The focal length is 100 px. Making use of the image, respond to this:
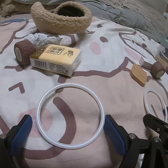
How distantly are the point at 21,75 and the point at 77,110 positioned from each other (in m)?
0.106

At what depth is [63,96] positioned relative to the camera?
0.400ft

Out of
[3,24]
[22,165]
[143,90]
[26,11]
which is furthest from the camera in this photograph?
[26,11]

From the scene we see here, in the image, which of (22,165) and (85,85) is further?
(85,85)

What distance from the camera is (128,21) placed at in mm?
520

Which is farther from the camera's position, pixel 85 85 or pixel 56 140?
pixel 85 85

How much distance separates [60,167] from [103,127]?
0.213 ft

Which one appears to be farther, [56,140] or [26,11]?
[26,11]

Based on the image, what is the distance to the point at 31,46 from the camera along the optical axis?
140 mm

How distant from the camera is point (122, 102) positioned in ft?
0.442

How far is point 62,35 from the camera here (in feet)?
0.740

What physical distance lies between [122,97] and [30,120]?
130 mm

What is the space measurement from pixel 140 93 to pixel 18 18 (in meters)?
0.519

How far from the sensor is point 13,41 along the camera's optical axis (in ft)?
0.644

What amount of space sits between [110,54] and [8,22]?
14.79 inches

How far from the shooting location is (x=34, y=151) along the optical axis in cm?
7.2

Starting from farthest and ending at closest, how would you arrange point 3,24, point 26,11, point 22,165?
point 26,11, point 3,24, point 22,165

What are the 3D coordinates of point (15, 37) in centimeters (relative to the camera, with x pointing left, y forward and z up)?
(19.4, 20.9, 14.4)

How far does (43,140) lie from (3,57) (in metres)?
0.194

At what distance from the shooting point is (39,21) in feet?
0.498

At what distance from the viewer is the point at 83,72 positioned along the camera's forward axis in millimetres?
155

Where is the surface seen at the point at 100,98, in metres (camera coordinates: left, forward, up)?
(-0.023, 0.130, -0.020)

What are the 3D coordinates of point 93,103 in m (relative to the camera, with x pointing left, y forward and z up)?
(-0.012, 0.123, -0.024)
